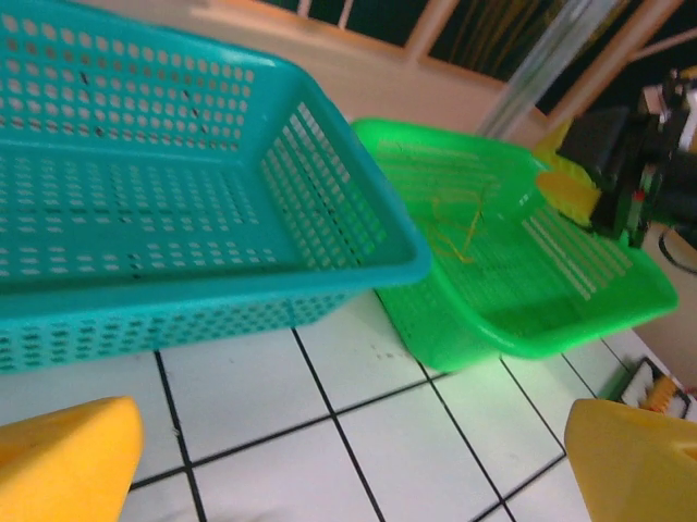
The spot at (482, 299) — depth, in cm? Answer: 46.6 cm.
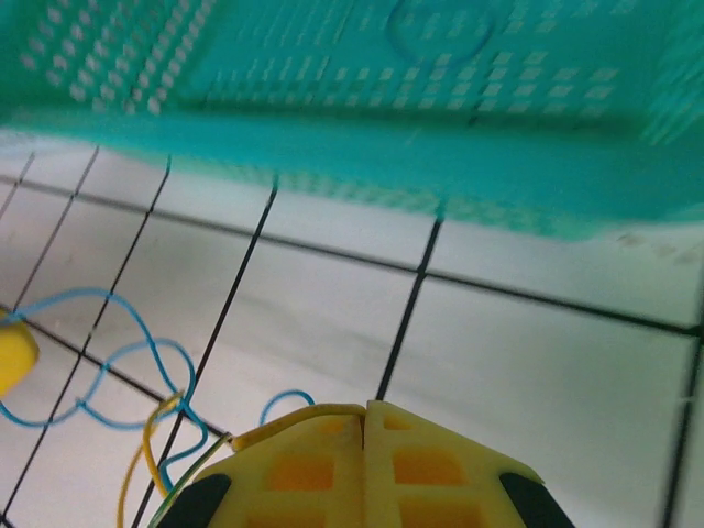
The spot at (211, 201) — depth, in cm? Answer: 26.7 cm.
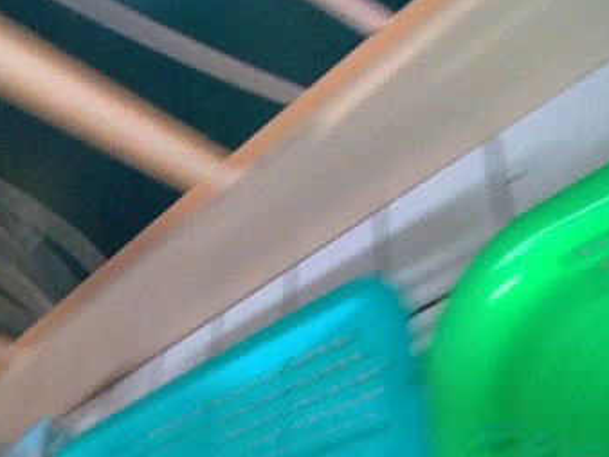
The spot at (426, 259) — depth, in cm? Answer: 45.1 cm.
